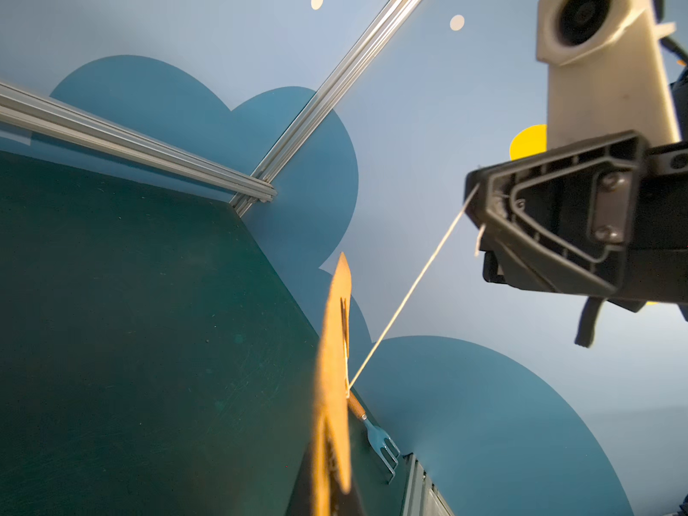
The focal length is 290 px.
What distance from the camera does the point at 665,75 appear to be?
14.2 cm

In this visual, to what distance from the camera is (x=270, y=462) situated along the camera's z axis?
350 millimetres

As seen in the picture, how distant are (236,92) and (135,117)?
0.538 ft

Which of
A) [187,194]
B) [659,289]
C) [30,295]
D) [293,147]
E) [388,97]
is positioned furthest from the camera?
[293,147]

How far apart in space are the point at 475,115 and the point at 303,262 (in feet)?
1.474

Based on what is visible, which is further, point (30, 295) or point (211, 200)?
point (211, 200)

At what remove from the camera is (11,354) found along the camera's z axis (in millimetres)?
218

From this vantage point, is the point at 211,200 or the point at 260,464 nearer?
the point at 260,464

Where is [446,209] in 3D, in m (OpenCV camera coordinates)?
(0.201, -0.088, 0.602)

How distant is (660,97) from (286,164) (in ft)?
2.103

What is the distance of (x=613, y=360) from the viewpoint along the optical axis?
527 mm

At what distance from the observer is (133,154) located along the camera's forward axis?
0.416 meters

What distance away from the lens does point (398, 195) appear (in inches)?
24.76

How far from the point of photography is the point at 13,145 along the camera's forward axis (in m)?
0.335

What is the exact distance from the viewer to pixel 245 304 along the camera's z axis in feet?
1.647

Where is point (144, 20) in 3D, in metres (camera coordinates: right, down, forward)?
(-0.242, -0.267, 0.353)

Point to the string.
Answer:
(412, 288)

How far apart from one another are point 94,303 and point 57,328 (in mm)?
45
